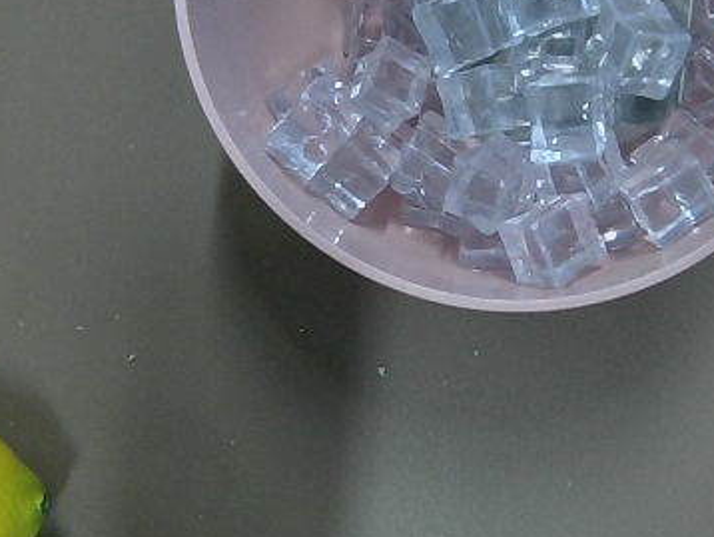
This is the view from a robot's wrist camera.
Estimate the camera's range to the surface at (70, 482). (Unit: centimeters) 37.4cm
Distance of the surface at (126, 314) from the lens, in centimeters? 37.3cm
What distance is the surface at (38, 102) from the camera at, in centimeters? 37.8cm
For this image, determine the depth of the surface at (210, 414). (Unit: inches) 14.5in
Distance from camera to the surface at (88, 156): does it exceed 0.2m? Yes
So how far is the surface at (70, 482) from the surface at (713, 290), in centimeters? 26.2cm
